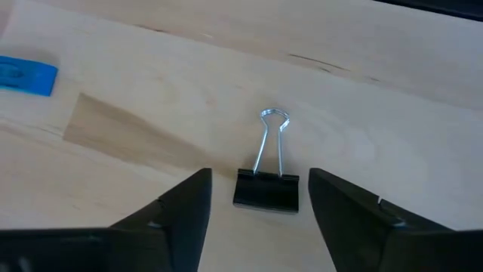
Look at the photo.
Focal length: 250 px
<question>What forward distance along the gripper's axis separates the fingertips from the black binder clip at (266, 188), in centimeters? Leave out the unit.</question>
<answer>1.7</answer>
